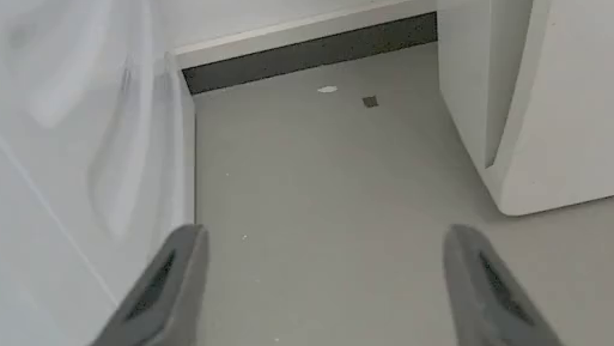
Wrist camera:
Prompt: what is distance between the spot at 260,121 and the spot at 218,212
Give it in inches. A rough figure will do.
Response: approximately 6 in

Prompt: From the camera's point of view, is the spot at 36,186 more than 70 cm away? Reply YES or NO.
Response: NO

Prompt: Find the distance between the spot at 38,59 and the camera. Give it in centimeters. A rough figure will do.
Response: approximately 33 cm

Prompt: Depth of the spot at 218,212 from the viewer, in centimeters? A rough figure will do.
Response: approximately 64 cm

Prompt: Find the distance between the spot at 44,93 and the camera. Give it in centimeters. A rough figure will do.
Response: approximately 33 cm

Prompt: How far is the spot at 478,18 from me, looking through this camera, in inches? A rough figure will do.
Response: approximately 19 in

